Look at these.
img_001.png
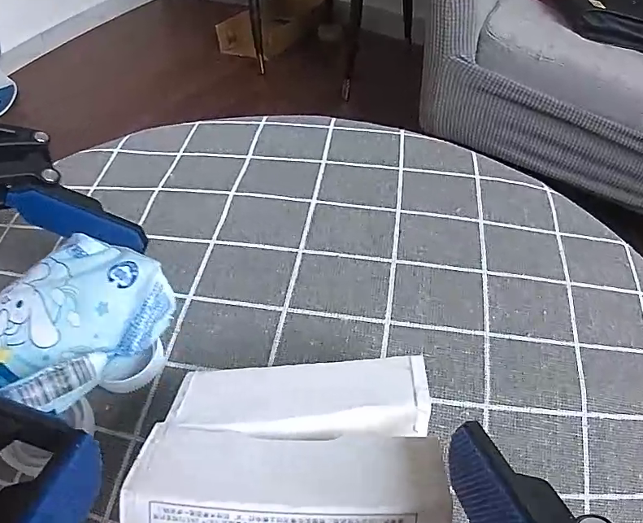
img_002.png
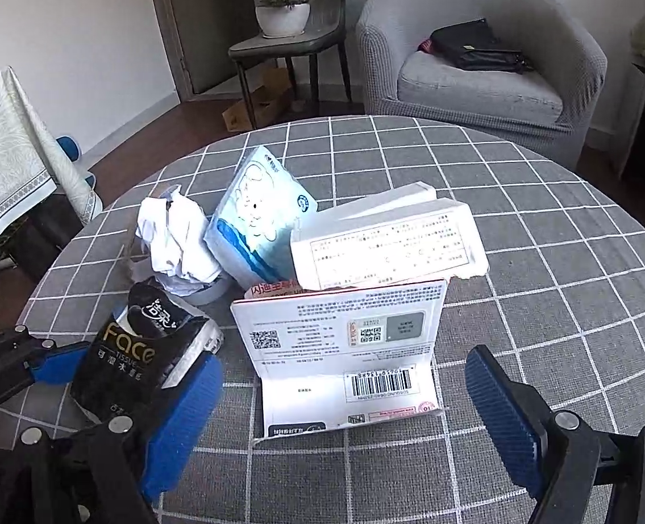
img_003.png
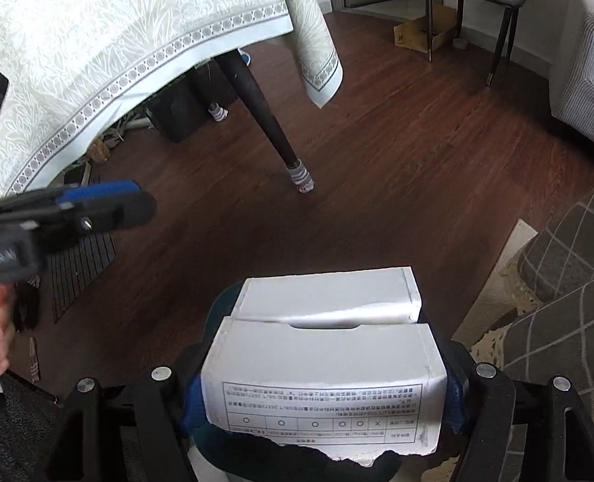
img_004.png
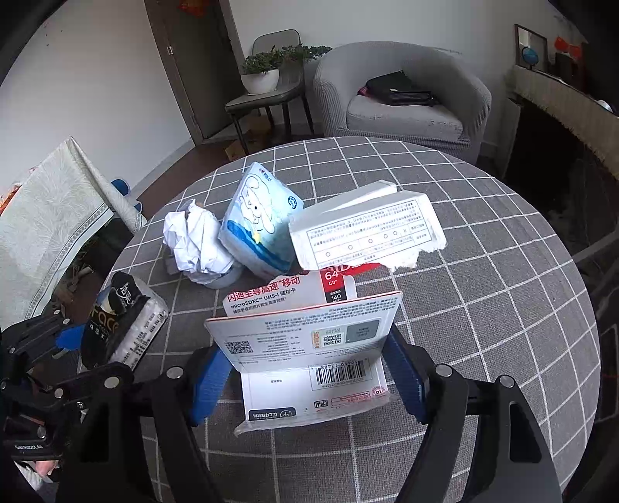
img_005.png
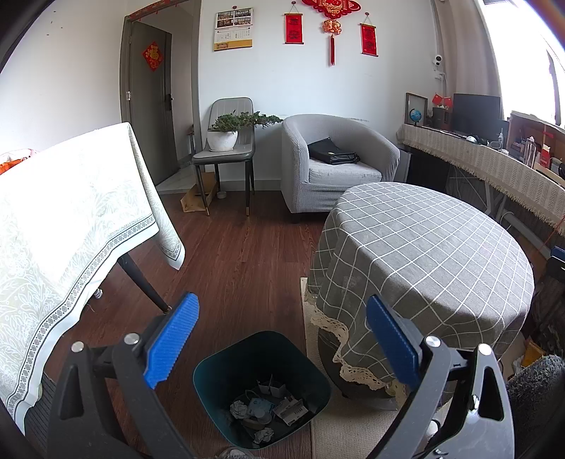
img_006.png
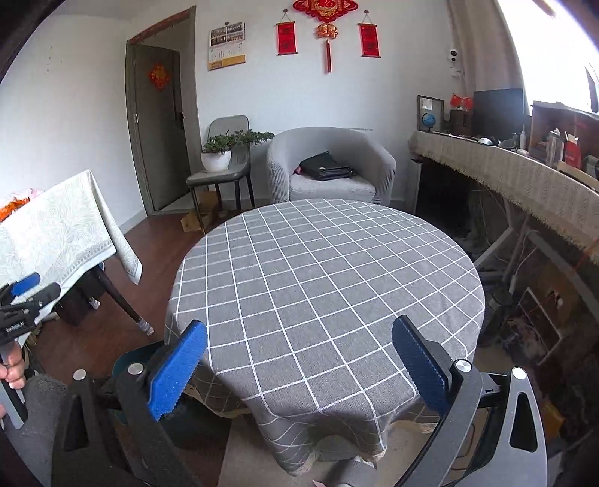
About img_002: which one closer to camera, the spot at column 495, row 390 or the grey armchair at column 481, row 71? the spot at column 495, row 390
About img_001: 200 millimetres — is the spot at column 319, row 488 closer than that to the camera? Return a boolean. true
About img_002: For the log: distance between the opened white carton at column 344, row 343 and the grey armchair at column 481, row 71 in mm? roughly 1031 millimetres
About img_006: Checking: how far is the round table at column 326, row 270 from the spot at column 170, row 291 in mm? roughly 1047 millimetres
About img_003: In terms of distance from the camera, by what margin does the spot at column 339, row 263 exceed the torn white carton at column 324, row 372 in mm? roughly 529 millimetres
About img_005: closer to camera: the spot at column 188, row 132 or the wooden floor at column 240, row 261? the wooden floor at column 240, row 261
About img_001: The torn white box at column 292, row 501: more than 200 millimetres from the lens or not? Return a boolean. false
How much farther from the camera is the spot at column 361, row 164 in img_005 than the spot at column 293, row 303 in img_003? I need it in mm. 1206 millimetres
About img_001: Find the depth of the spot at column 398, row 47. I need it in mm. roughly 1519 millimetres
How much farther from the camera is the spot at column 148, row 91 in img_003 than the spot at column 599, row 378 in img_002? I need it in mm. 163 millimetres
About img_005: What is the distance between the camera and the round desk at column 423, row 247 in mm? roughly 288 millimetres
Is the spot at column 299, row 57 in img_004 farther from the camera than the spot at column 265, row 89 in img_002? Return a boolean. false
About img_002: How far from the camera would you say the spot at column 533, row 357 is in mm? roughly 136 millimetres
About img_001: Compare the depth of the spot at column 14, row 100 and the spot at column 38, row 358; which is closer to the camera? the spot at column 38, row 358
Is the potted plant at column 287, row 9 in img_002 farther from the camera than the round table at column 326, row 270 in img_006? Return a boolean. true
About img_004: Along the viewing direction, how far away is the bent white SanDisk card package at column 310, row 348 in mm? roughly 94 millimetres
